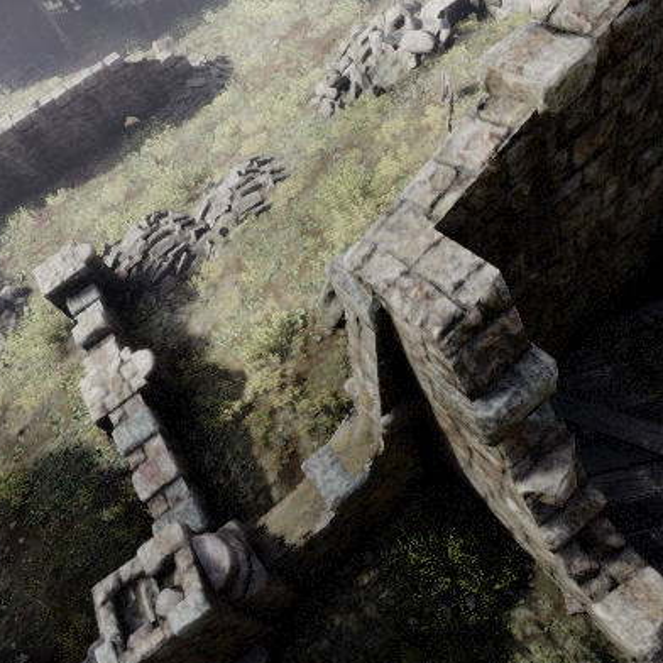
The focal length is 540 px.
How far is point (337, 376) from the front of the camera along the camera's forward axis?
1060 cm

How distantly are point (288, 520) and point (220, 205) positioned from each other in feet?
35.1

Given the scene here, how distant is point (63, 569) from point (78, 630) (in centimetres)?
138

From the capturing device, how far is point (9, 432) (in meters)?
13.3

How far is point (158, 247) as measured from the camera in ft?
50.4

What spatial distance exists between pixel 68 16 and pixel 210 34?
16518 mm

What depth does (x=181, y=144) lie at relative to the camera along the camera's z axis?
65.6ft

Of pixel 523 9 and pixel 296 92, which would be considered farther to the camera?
pixel 296 92

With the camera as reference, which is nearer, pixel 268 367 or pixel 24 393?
pixel 268 367

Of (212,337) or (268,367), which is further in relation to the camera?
(212,337)

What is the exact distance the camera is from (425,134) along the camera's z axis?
43.3ft

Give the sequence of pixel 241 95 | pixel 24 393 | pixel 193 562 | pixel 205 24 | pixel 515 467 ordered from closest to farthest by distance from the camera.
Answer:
pixel 515 467
pixel 193 562
pixel 24 393
pixel 241 95
pixel 205 24

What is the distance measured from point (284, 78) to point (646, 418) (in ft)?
56.4

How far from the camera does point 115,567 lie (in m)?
10.2

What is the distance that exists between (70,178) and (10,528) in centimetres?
1450

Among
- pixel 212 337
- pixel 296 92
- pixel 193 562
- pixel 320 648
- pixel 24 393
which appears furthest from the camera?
pixel 296 92

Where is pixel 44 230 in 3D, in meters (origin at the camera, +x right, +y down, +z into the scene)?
(-10.13, -3.56, 18.91)

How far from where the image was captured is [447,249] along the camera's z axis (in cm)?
457

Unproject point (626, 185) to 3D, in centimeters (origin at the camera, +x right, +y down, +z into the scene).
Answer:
(343, -171, 632)

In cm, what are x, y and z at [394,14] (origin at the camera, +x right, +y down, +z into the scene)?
(189, -951, 1609)

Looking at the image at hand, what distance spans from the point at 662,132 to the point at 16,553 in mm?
13159

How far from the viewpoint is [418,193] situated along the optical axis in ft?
16.6

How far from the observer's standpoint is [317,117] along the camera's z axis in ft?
54.9
